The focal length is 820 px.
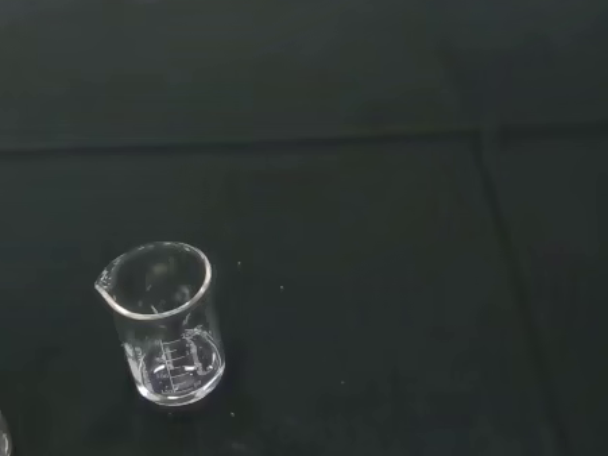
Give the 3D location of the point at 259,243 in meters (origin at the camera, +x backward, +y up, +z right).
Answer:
(-0.685, -0.013, -0.037)

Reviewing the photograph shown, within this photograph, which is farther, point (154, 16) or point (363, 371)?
point (154, 16)

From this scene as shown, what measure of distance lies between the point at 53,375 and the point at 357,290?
23.0cm

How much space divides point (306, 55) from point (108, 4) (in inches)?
10.44

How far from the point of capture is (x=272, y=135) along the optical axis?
79.1 cm

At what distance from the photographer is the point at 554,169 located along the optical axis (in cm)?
73.6

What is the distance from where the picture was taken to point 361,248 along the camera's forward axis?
26.52 inches

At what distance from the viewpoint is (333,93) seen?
0.839 metres

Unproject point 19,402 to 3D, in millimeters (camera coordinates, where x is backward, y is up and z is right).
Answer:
(-582, -120, -195)

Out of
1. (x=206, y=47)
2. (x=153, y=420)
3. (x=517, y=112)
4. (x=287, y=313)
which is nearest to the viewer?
(x=153, y=420)

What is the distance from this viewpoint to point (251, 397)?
0.574 meters

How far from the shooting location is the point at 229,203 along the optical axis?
2.371 feet

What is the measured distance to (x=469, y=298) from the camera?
629mm

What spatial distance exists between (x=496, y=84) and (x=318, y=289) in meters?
0.332

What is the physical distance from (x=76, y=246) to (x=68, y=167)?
0.107m

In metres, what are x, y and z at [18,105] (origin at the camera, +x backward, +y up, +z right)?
(-0.844, 0.122, -0.285)

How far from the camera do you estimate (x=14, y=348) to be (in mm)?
617

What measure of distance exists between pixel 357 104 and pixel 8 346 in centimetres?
39.9

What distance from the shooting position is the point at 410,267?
0.656m

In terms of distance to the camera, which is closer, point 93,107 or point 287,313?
point 287,313

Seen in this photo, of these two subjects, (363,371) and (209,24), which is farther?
(209,24)

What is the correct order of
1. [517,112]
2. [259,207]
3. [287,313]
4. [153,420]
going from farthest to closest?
1. [517,112]
2. [259,207]
3. [287,313]
4. [153,420]

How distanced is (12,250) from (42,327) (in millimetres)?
93
